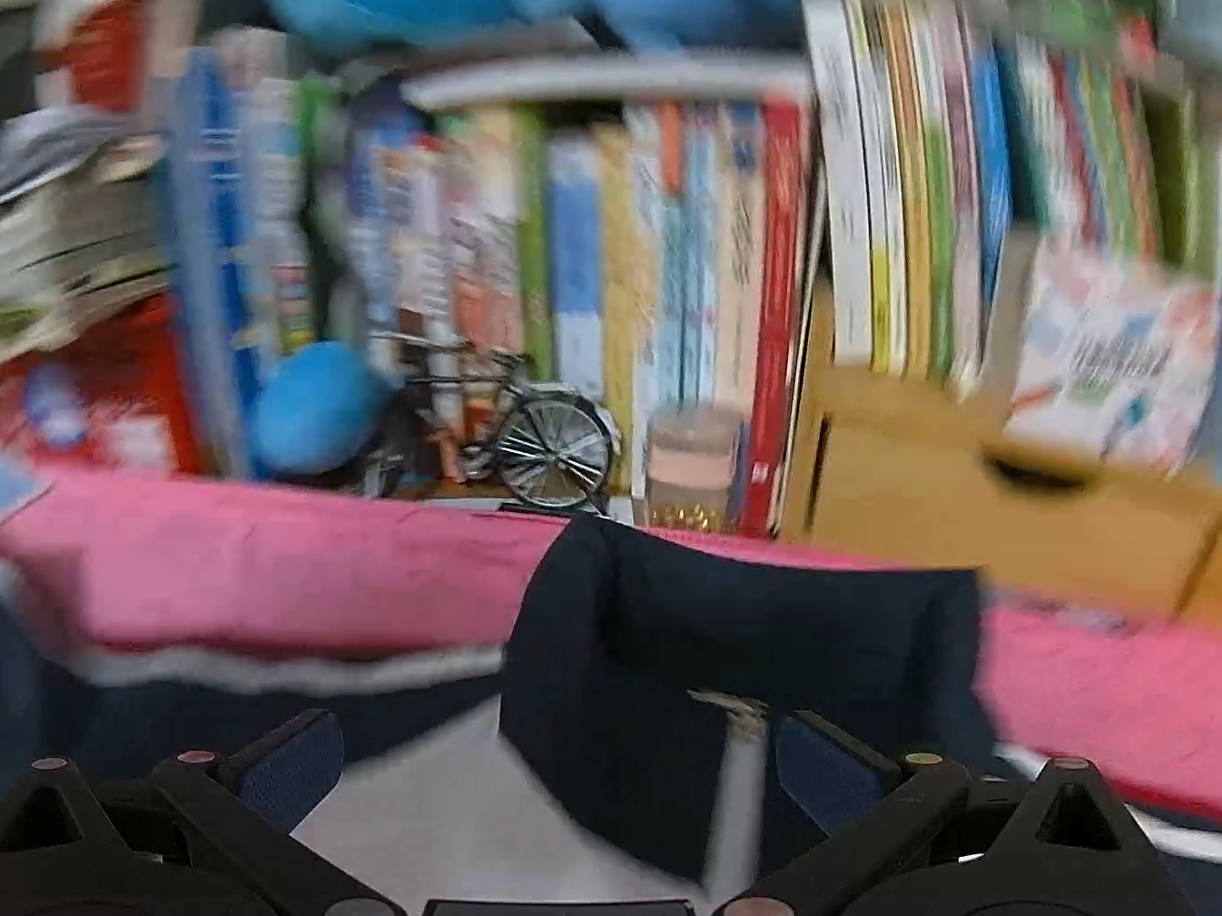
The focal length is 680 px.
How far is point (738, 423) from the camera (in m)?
0.33
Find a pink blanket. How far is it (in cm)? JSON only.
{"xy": [146, 563], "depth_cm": 31.2}
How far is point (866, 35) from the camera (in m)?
0.24
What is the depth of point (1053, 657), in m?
0.24
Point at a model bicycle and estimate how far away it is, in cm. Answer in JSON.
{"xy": [549, 444], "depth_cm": 38.3}
